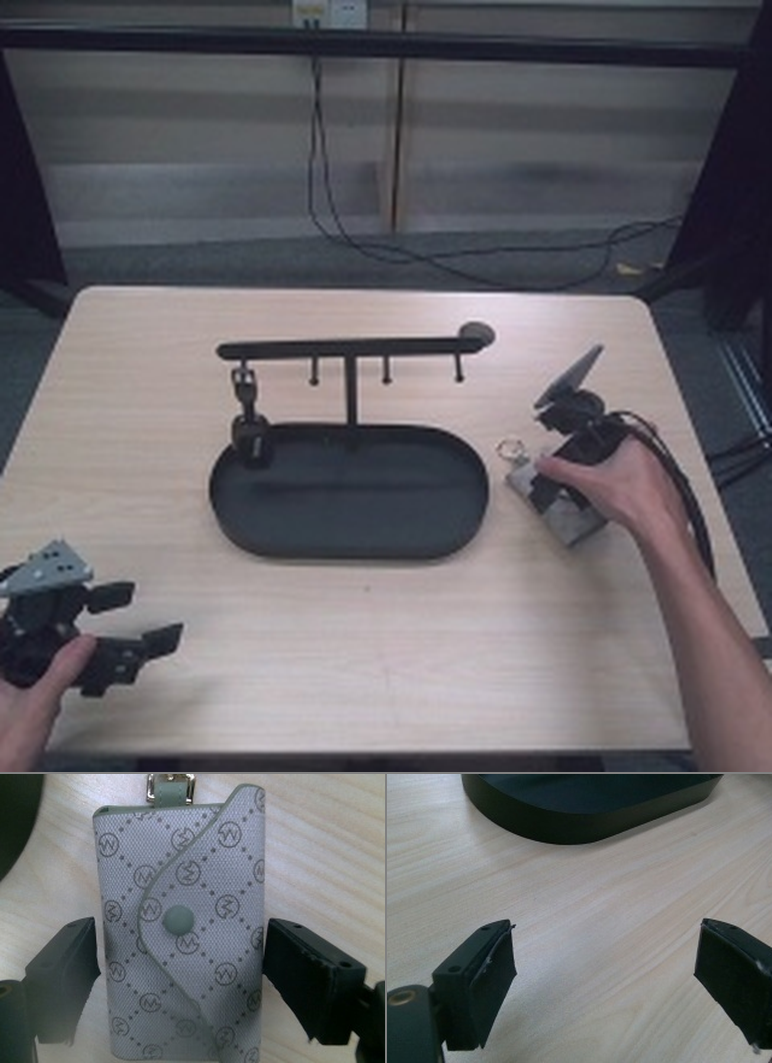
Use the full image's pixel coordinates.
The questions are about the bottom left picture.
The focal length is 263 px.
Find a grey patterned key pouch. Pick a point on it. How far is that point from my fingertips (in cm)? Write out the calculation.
Where the fingertips would meet: pixel (177, 933), depth ≈ 11.2 cm
Grey patterned key pouch: pixel (185, 931), depth ≈ 9.1 cm
Forward = object depth - fingertip depth = 9.1 - 11.2 = -2.1 cm
Right of the fingertips ≈ 0.1 cm
Down from the fingertips ≈ -0.2 cm
Distance = √(forward² + right² + down²) = √((-2.1)² + 0.1² + (-0.2)²) = 2.1 cm
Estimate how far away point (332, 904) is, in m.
0.113
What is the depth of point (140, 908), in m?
0.092
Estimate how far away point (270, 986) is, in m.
0.122
